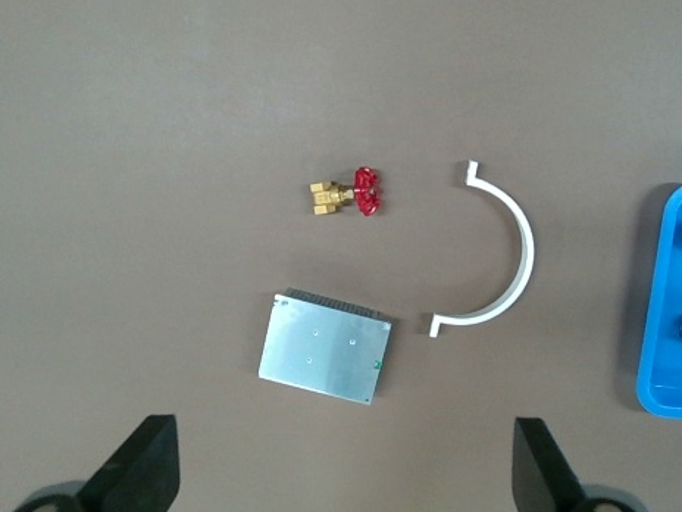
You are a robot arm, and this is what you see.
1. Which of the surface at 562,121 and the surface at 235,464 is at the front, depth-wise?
The surface at 562,121.
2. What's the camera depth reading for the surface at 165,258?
Approx. 670 millimetres.
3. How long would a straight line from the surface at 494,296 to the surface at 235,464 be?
Approx. 371 millimetres.
